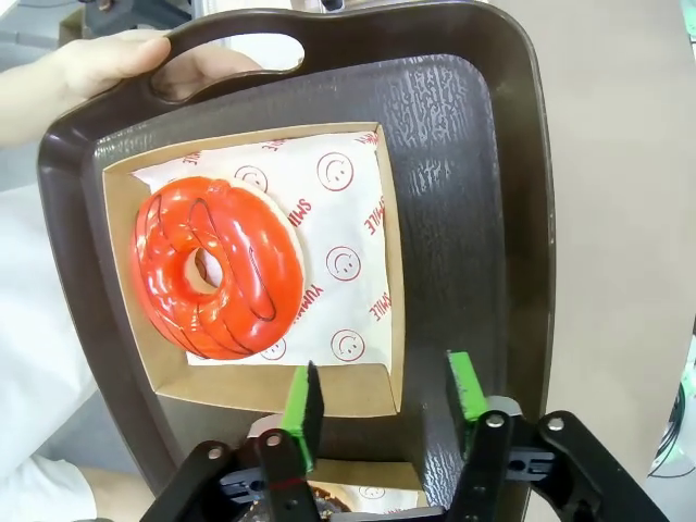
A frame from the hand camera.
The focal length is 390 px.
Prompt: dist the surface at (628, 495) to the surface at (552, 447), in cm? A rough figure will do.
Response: approx 3 centimetres

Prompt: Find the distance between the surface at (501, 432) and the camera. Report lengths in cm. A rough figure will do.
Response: The depth is 9 centimetres.

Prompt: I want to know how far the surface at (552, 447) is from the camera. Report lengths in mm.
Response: Roughly 87 millimetres.

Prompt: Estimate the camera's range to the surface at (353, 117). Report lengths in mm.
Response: Depth: 208 millimetres.

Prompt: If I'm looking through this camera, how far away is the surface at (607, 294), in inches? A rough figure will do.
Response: Depth: 16 inches.

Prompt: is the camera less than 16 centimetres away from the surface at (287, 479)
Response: Yep

